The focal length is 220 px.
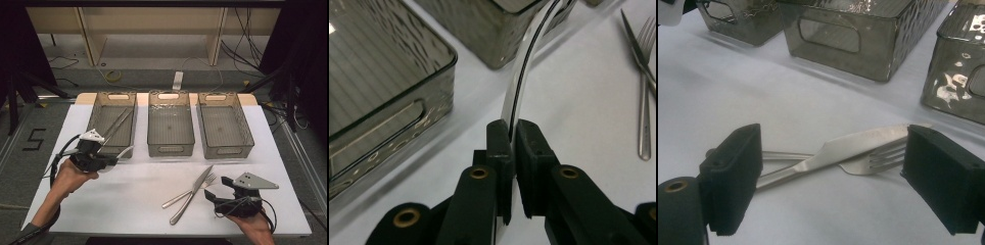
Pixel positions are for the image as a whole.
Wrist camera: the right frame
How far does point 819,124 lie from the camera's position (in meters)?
0.23

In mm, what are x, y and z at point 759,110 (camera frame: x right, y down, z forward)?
(-71, -14, 253)

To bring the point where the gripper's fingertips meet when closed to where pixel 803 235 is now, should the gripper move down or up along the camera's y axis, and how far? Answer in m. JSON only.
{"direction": "down", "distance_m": 0.077}

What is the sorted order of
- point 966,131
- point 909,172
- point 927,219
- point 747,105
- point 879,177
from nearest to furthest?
point 909,172 → point 927,219 → point 879,177 → point 966,131 → point 747,105

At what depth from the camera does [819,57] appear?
11.40 inches

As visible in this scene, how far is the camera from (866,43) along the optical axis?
0.23m

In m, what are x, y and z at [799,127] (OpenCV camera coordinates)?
(-0.023, 0.006, 0.230)

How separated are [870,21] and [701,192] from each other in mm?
206

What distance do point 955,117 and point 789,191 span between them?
172 mm

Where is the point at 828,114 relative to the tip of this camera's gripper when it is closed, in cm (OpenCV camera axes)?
(0.2, -1.5, 12.5)

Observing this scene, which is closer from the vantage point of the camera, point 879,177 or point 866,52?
point 879,177

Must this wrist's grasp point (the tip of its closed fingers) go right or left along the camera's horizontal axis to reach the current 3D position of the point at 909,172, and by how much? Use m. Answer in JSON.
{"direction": "right", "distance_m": 0.034}

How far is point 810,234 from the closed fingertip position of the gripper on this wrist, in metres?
0.09

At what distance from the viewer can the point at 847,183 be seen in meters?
0.18

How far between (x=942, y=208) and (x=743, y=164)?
0.236 ft

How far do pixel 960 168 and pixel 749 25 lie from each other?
1.095ft

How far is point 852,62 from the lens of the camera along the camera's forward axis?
0.861 feet

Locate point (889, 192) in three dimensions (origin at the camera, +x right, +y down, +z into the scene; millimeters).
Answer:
(53, 55, 177)

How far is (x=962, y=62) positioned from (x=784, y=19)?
0.673 feet

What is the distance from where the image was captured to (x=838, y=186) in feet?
0.60

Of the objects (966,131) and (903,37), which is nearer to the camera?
(966,131)

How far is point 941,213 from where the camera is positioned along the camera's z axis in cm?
8.0

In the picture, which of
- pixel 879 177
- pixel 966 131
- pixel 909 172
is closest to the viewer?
pixel 909 172

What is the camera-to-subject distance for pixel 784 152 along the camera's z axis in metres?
0.21

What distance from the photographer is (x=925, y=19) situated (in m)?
0.29

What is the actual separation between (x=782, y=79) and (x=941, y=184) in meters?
0.24

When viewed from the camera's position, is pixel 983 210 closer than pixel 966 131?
Yes
